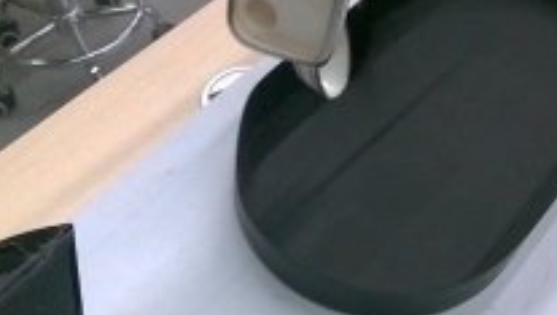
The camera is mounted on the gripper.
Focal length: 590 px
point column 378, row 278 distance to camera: 27.4 centimeters.
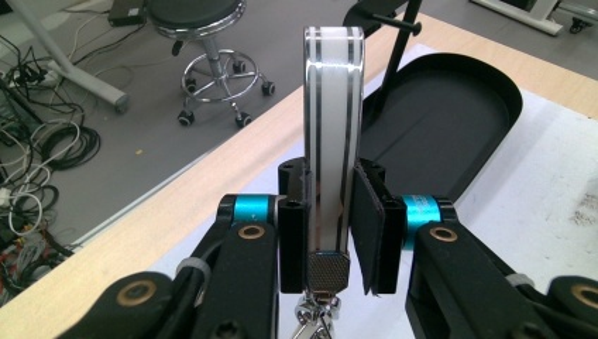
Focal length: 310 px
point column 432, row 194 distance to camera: 33.6 centimeters.
